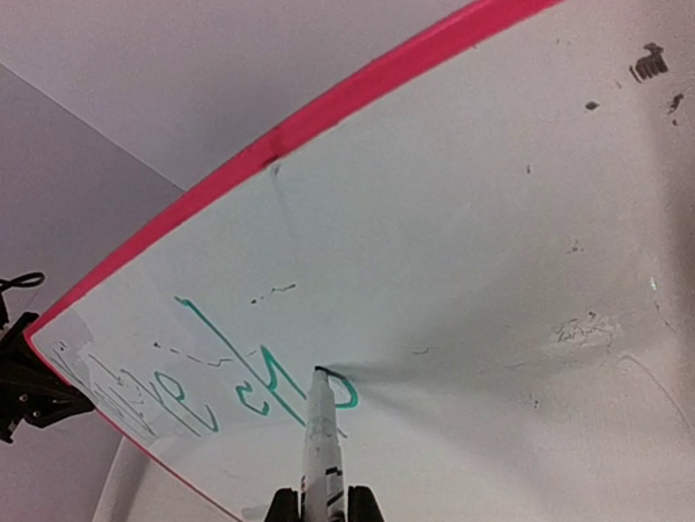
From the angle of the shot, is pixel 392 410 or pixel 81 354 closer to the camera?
pixel 392 410

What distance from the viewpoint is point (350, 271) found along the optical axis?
0.107 m

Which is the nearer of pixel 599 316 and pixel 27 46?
pixel 599 316

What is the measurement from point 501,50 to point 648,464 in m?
0.127

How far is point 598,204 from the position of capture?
0.073 meters

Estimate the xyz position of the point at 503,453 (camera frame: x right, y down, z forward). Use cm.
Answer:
(5.0, 6.1, 13.5)

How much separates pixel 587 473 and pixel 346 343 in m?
0.091

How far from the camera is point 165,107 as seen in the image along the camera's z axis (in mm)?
677

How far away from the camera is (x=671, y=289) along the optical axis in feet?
0.251

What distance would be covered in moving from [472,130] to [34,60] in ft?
2.815

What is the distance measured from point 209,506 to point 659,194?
58.2cm

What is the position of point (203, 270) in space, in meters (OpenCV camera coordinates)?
(-0.041, 0.003, 0.129)

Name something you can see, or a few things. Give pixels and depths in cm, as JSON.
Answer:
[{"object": "board", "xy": [527, 255], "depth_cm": 8.5}, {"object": "white marker", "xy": [323, 452], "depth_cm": 10.6}]

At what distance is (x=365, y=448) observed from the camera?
16.5 cm

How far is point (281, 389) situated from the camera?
0.159 meters

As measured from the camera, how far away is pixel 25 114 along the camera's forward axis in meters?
0.692

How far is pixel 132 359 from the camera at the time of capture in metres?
0.202

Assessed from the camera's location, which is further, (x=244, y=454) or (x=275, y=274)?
(x=244, y=454)
